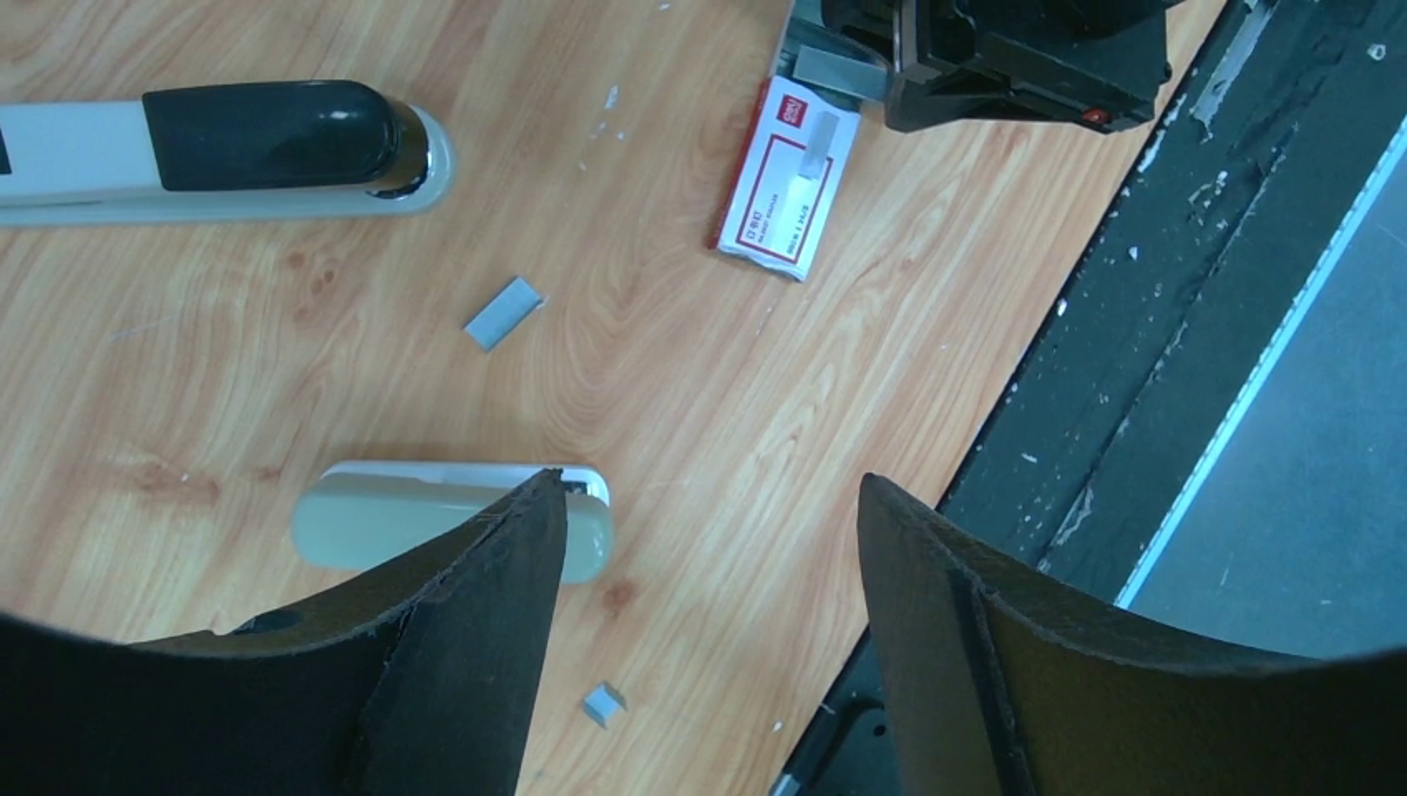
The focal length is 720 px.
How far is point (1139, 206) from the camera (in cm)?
32.6
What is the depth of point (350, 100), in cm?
18.9
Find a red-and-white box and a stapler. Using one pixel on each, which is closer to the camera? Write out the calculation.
Red-and-white box: pixel (803, 128), depth ≈ 26.9 cm
Stapler: pixel (309, 148), depth ≈ 19.0 cm
Comparison: 19.0 < 26.9
Closer to the camera: stapler
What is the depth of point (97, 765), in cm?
4.0
